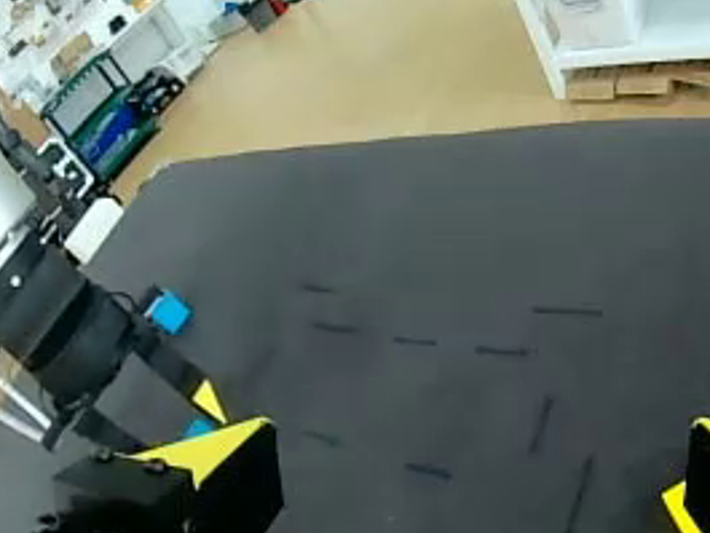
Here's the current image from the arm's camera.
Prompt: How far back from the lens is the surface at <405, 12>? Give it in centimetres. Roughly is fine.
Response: roughly 297 centimetres

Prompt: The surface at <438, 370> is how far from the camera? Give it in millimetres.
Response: roughly 353 millimetres

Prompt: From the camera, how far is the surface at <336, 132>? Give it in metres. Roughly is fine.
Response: roughly 2.41 metres

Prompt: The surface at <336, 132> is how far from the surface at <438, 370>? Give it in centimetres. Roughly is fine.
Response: roughly 215 centimetres

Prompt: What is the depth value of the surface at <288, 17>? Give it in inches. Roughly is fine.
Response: roughly 169 inches

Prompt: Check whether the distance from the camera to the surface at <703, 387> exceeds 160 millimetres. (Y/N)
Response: Y

